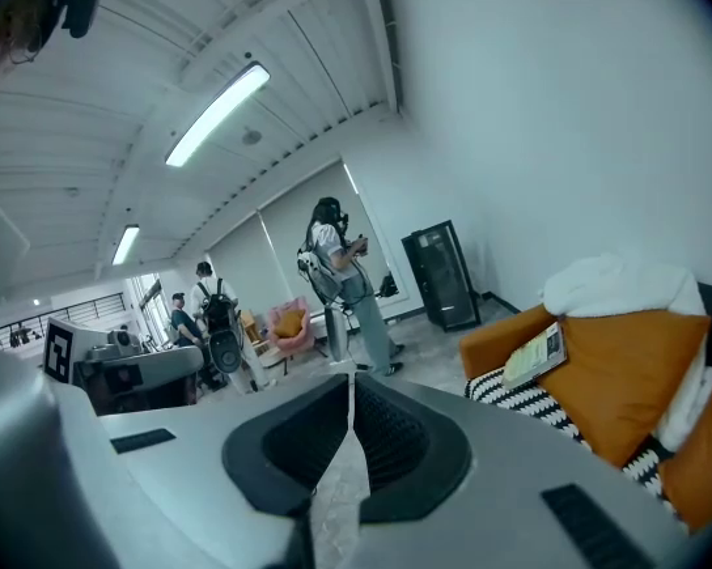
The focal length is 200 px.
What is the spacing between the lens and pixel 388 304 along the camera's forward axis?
2703 millimetres

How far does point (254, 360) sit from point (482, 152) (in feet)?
9.652

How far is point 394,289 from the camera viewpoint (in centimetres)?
266.6

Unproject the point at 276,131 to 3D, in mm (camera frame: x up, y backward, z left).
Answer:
(1890, -1964, 976)

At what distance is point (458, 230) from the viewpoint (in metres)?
2.198

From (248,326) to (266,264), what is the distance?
112.4 cm

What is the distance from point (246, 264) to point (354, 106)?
10.128 feet

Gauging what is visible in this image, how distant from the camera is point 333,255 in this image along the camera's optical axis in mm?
1328

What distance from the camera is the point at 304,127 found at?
2.107 metres

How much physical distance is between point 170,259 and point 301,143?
157.24 inches

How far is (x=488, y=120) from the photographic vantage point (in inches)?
31.96

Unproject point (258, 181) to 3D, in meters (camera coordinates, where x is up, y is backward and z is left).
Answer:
(1.667, -2.775, 1.578)

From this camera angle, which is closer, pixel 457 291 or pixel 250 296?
pixel 457 291

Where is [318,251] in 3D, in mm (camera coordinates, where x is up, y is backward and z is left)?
(228, -1352, 260)

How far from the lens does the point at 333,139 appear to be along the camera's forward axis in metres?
2.403

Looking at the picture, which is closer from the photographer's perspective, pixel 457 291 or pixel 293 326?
pixel 457 291

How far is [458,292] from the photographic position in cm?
176.4

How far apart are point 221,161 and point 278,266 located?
180.1cm

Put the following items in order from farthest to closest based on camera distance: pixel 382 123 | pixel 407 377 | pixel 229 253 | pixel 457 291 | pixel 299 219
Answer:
pixel 229 253 > pixel 299 219 > pixel 382 123 > pixel 457 291 > pixel 407 377

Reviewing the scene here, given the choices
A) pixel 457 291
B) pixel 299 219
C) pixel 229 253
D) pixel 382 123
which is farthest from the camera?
pixel 229 253

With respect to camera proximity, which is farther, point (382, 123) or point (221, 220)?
point (221, 220)

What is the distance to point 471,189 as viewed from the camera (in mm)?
1519

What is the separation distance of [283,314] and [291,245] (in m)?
1.111
